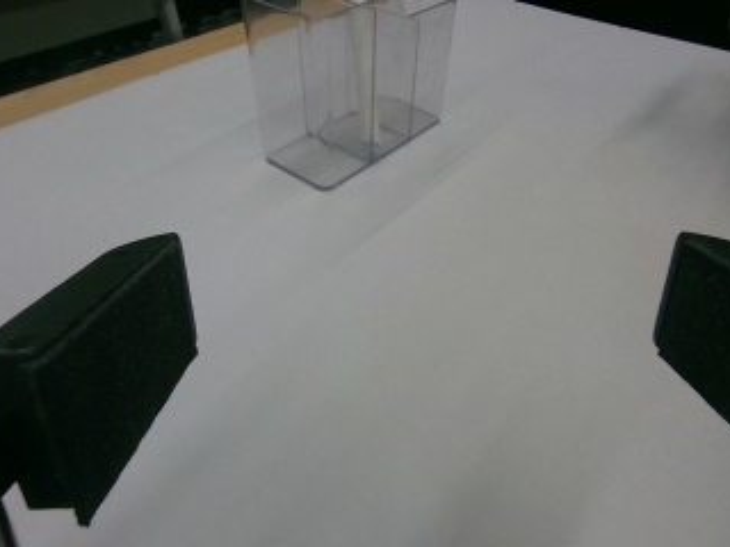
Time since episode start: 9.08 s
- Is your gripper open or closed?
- Open
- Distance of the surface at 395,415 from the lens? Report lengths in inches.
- 8 in
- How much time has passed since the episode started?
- 9.08 seconds have passed since the episode started.
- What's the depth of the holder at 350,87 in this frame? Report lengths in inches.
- 11 in
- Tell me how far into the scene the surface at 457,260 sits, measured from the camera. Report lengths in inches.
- 10 in
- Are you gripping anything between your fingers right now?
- No, nothing is gripped.
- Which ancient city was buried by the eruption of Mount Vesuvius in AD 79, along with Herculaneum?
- Pompeii
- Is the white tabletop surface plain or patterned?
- Plain
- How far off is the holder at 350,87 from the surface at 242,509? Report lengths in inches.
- 9 in
